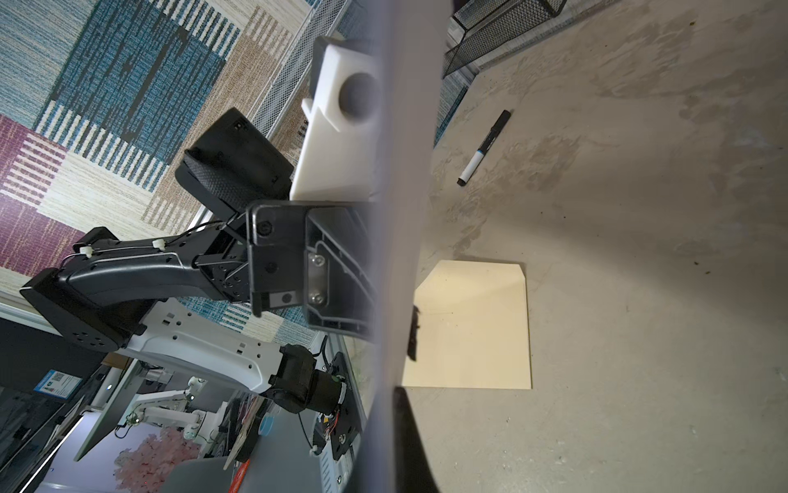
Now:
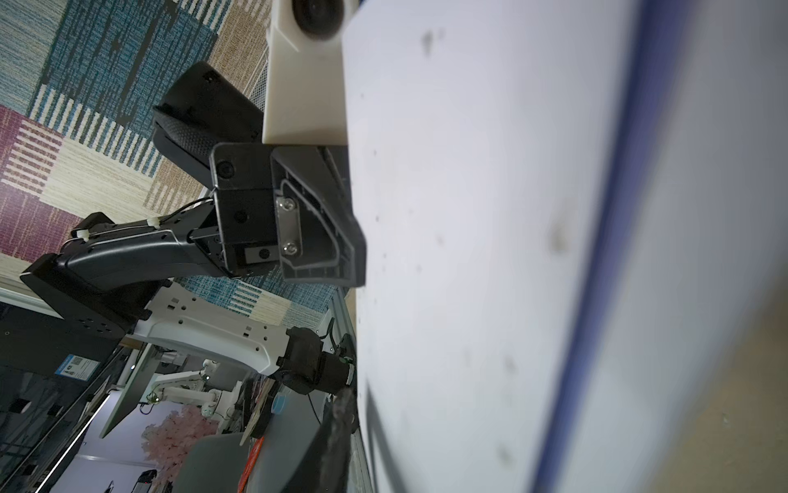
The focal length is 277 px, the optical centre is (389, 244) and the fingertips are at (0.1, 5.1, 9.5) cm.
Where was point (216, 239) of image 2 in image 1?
[221, 267]
